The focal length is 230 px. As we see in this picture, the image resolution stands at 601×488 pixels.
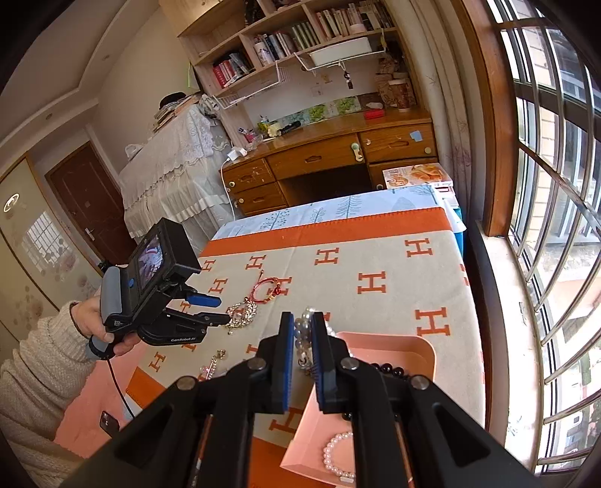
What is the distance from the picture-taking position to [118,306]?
17.9cm

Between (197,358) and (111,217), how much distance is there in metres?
3.433

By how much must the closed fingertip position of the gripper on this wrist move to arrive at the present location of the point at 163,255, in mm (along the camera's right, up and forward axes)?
(-138, 40, 70)

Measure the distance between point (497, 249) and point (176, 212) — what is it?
190.0 centimetres

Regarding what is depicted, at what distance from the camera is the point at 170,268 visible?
0.610 feet

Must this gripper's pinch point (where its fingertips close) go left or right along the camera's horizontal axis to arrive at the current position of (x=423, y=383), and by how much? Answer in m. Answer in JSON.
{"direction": "right", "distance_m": 0.036}

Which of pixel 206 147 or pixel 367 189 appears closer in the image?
pixel 367 189

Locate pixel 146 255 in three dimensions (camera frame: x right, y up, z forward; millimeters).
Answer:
(-173, 4, 216)

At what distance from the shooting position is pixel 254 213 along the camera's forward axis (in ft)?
4.651

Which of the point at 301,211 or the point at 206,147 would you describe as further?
the point at 206,147

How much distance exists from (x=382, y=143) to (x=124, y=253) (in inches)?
138.77

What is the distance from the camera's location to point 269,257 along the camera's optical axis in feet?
1.692

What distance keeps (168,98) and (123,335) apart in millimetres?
1828

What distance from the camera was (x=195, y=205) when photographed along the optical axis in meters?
1.374

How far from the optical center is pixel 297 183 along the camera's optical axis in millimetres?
1301

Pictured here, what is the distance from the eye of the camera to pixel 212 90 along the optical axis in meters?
1.116

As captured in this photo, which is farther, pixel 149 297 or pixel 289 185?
pixel 289 185

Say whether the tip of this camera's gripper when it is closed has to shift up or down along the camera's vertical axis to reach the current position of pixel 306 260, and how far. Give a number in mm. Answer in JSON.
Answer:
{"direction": "up", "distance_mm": 32}

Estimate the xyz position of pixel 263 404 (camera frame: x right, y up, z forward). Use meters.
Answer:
(-0.012, -0.046, 0.061)

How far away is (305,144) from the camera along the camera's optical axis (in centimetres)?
100.1

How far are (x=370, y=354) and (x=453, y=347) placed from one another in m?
0.112

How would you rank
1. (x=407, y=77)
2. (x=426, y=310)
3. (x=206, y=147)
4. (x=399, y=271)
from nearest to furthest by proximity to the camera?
(x=426, y=310) < (x=399, y=271) < (x=407, y=77) < (x=206, y=147)

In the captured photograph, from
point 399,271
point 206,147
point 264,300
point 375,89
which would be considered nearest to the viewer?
point 399,271

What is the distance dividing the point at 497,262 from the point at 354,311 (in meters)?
0.694

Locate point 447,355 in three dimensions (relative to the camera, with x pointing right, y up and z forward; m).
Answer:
(0.181, -0.120, 0.223)

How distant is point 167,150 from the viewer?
134.5 cm

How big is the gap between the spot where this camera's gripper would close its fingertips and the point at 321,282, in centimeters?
27.4
